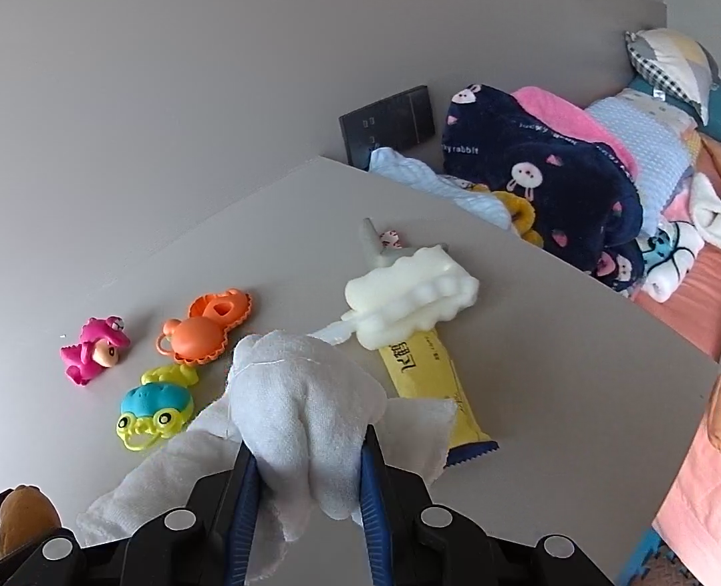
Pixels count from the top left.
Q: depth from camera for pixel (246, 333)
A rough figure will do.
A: 0.30 metres.
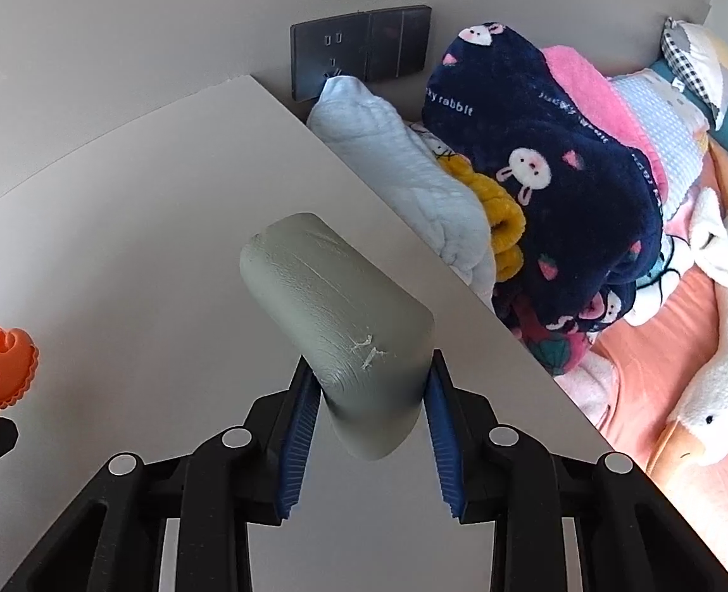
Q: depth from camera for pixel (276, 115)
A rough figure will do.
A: 0.27 metres.
